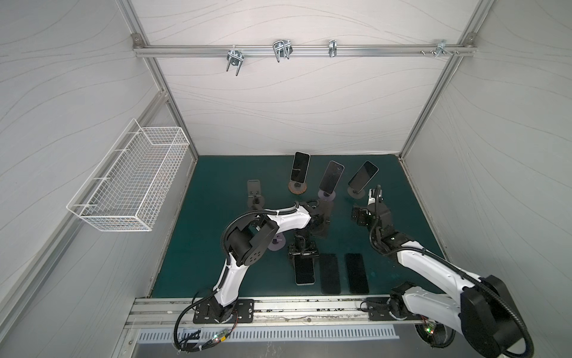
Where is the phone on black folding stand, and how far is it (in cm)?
(357, 280), 81.6 cm
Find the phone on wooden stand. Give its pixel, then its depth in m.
(302, 160), 1.021 m
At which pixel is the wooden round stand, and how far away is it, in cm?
(296, 188), 110.1 cm
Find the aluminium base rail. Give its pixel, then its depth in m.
(147, 312), 0.763 m
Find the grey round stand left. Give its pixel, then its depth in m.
(255, 201), 1.058 m
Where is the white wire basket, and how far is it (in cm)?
(127, 187), 70.1 cm
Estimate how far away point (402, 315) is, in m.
0.679
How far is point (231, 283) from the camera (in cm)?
58.8
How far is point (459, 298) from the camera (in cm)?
45.8
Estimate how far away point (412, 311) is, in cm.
62.7
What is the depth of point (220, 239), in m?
0.502
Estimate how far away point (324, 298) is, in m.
0.788
